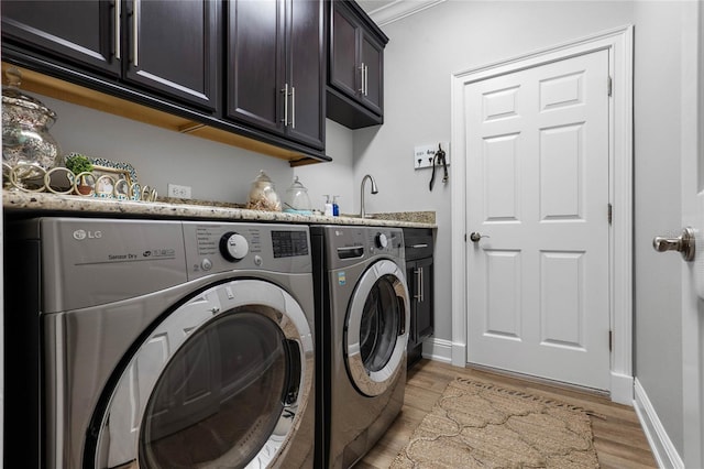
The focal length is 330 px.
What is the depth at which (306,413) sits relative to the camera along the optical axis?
40.0 inches

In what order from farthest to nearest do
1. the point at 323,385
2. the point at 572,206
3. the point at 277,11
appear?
1. the point at 572,206
2. the point at 277,11
3. the point at 323,385

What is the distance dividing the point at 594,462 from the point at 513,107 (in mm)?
1907

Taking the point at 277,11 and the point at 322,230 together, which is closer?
the point at 322,230

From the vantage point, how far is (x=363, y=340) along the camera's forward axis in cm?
140

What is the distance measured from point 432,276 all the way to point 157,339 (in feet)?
6.56

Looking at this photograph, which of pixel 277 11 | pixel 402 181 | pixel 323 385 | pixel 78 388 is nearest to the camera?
pixel 78 388

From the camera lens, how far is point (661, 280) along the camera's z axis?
1.32m

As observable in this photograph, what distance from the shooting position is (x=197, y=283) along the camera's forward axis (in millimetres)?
737

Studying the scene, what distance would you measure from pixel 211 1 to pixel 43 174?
93 centimetres

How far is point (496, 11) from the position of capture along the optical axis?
2184 mm

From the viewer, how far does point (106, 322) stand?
59cm

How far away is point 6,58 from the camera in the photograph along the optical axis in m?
0.90

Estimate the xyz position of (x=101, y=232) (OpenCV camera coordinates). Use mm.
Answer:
(-458, -3, 605)

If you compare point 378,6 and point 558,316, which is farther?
point 378,6

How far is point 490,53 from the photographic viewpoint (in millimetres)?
2213

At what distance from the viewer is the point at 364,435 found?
1.30 m

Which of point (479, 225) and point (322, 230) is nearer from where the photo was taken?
point (322, 230)

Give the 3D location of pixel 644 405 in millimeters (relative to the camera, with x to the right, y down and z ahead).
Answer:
(1362, 798, 1543)

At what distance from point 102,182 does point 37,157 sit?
19 cm

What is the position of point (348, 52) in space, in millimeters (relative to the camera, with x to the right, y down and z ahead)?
(-26, -1210, 2199)

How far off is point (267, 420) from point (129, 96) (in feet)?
3.82

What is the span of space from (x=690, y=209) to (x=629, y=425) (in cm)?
152
